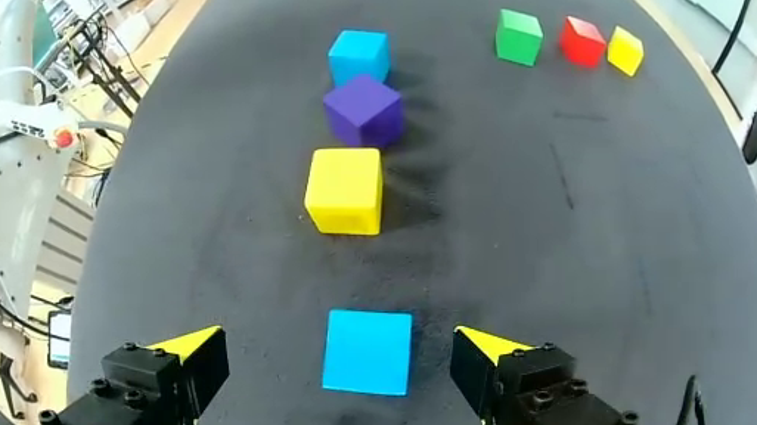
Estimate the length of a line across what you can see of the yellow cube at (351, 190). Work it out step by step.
Actual span ≈ 3.1 cm
Edge pixels: (308, 189), (381, 192)
Span in the image = √((381 − 308)² + (192 − 189)²) = 73 px
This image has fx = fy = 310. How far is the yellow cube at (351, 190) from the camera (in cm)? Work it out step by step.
Distance from the camera = focal length × actual span ÷ span in the image = 310 × 3.1 ÷ 73 = 13.2 cm
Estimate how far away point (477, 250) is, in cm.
14.1
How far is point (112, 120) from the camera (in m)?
1.488
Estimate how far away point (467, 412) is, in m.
0.112
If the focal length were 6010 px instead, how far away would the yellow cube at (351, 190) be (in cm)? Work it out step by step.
Distance from the camera = focal length × actual span ÷ span in the image = 6010 × 3.1 ÷ 73 = 255.2 cm
